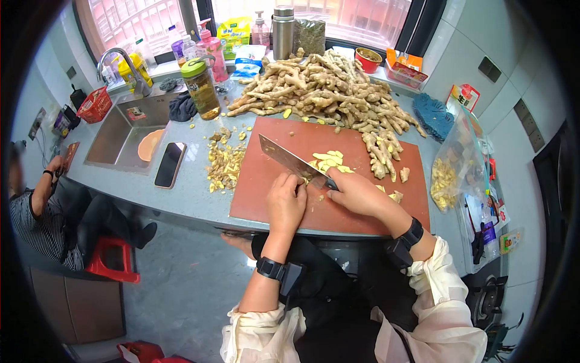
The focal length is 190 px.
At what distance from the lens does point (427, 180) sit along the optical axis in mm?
467

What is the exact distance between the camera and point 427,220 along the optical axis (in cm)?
40.6

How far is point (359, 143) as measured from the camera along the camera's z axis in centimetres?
50.0

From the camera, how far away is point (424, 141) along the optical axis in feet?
1.76

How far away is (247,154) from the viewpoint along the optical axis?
0.48 meters

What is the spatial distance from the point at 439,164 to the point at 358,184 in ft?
1.38

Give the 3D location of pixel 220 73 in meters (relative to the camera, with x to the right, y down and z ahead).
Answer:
(-0.267, -0.390, 0.584)

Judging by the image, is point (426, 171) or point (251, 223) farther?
point (426, 171)

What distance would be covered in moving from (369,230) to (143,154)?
95.3 centimetres

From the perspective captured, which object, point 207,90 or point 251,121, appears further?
point 251,121

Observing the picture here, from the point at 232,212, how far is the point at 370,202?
300 mm

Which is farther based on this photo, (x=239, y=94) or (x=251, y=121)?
(x=239, y=94)

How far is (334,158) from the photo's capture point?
465 millimetres

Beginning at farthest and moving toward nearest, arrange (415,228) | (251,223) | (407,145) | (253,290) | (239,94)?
(239,94), (407,145), (251,223), (253,290), (415,228)

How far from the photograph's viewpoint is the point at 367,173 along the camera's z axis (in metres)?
0.46

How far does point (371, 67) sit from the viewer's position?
0.60 m

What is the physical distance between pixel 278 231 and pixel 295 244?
0.585 ft

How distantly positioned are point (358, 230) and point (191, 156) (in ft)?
1.62

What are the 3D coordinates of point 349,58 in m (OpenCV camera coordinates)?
(0.236, -0.475, 0.607)

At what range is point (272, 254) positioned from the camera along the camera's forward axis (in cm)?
34.0

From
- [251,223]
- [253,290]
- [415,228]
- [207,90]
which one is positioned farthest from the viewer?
[207,90]

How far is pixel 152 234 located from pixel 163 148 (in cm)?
102.1

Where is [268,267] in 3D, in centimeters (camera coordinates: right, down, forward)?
(-4.3, 17.0, 32.0)
